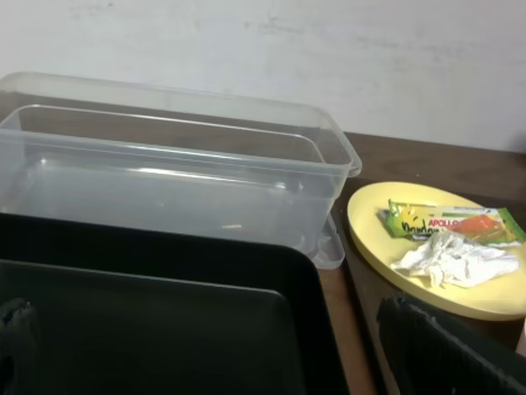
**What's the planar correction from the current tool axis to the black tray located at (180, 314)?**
left: 1.8 cm, down: 14.6 cm

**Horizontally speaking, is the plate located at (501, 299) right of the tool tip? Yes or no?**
yes

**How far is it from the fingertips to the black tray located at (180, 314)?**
20.7 cm

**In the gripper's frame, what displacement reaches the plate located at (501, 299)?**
right: 25.5 cm, down: 17.1 cm, forward: 18.6 cm

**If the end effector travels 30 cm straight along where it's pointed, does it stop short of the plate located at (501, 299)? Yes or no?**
no

